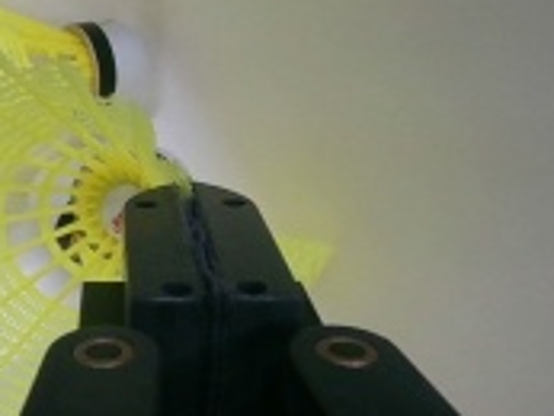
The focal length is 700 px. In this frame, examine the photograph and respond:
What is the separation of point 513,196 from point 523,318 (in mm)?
26

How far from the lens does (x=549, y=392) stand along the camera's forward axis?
0.15 meters

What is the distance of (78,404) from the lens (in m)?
0.07

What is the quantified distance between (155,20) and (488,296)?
12.2cm

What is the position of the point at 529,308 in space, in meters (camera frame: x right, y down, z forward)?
(0.046, 0.019, 0.142)

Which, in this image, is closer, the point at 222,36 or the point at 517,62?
the point at 517,62

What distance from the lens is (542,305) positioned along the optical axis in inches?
5.47

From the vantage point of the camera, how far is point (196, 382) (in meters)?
0.09

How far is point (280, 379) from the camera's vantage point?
0.09m

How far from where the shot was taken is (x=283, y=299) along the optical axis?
0.297 feet

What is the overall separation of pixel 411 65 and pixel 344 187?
4.1 cm

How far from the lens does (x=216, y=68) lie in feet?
0.65

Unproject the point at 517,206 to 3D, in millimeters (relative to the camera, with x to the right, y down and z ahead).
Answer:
(41, 0, 134)

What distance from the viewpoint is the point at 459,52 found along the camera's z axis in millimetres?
128

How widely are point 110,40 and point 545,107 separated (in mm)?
124

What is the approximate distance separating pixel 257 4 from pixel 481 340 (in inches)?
3.54

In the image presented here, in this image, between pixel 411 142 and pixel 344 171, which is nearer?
pixel 411 142

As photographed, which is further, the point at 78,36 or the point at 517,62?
the point at 78,36

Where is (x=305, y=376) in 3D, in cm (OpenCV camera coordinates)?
(0.3, 1.8, 7.7)

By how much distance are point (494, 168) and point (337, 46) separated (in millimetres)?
41

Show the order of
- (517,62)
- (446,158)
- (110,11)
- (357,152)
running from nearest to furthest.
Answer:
(517,62) → (446,158) → (357,152) → (110,11)

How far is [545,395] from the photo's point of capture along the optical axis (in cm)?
14.7

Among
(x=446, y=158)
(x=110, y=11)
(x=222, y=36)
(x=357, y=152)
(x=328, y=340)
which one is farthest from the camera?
(x=110, y=11)
